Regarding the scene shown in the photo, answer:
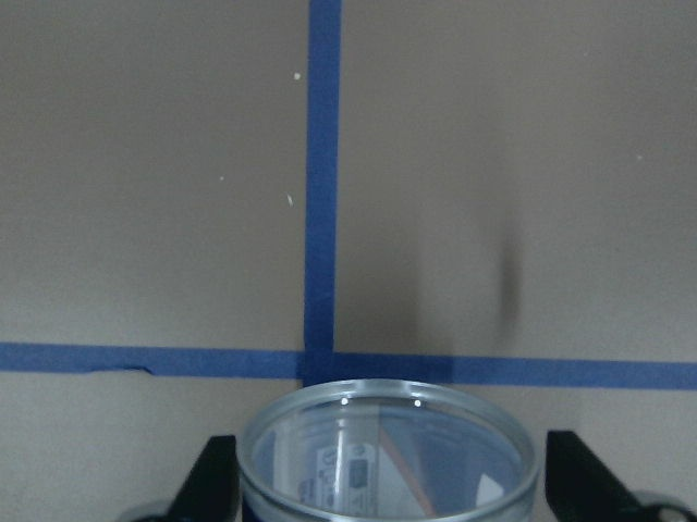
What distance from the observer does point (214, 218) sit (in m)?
0.163

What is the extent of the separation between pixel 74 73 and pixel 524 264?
156 millimetres

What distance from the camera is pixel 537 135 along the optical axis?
0.163 metres

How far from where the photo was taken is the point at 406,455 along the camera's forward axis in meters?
0.162

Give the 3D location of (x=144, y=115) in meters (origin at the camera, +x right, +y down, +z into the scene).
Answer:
(-0.065, -0.046, 0.159)

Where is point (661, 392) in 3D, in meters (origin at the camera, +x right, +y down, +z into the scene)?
(0.107, 0.045, 0.173)

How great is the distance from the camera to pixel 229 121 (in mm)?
160

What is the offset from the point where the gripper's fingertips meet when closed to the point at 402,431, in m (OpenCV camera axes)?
(0.005, -0.003, 0.004)

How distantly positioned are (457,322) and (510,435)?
3.9 centimetres

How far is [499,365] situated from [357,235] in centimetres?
6.5

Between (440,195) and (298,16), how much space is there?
7.1 cm

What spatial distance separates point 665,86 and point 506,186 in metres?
0.060

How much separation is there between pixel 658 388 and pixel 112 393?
186 millimetres

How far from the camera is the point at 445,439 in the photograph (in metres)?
0.162

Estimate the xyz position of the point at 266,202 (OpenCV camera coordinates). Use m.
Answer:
(-0.027, -0.019, 0.163)

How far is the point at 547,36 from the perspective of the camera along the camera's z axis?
15.9 cm

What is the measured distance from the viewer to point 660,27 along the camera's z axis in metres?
0.159

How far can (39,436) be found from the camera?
171 mm

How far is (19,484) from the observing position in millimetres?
172

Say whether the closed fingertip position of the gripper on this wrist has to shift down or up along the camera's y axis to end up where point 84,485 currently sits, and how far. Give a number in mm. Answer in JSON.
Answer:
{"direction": "down", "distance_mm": 19}

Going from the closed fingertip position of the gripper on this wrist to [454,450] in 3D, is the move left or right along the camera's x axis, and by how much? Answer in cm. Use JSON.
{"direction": "right", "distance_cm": 2.1}

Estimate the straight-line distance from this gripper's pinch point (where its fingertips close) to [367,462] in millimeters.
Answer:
9
